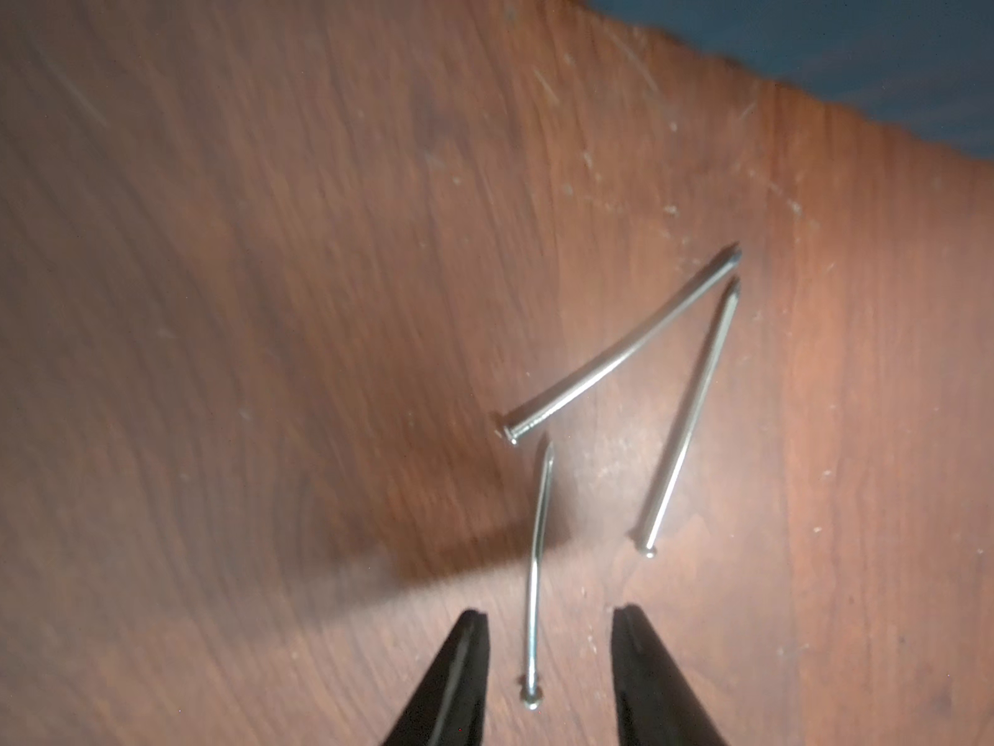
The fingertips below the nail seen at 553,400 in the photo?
yes
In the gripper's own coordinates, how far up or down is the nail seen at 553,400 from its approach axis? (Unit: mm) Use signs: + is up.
35
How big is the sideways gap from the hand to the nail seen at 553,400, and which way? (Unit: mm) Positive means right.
-1
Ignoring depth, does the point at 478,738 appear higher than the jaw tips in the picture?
no
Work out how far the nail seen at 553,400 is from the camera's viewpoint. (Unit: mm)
106
